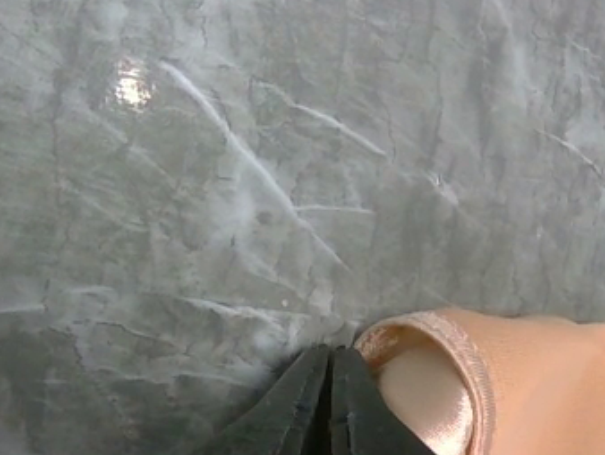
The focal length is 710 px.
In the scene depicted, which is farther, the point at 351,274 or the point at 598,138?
the point at 598,138

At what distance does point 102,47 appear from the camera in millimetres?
122

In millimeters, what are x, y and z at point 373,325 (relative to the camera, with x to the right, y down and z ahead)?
(15, 21, 148)

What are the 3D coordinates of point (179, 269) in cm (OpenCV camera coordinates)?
(-2.3, 0.8, 13.4)

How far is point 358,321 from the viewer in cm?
15.4

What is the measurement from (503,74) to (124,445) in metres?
0.115

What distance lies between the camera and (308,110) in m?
0.141

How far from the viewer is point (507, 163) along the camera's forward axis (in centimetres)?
16.7

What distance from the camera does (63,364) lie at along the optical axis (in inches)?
4.98

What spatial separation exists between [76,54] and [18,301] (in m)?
0.042

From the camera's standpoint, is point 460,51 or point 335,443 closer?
point 335,443

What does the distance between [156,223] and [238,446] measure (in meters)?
0.053

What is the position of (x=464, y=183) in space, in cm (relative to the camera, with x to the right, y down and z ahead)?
(3.8, -1.0, 16.2)

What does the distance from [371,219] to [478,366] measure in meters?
0.038

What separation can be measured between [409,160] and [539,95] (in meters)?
0.041

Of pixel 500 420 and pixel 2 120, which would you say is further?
pixel 500 420

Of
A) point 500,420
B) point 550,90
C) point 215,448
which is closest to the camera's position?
point 215,448

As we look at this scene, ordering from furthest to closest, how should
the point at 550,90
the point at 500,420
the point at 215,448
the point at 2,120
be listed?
the point at 550,90
the point at 500,420
the point at 2,120
the point at 215,448

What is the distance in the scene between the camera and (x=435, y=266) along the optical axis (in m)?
0.162

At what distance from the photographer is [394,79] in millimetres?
149

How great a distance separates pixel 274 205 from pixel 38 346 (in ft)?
0.165

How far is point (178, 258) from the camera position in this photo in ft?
0.438

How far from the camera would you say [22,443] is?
125 millimetres
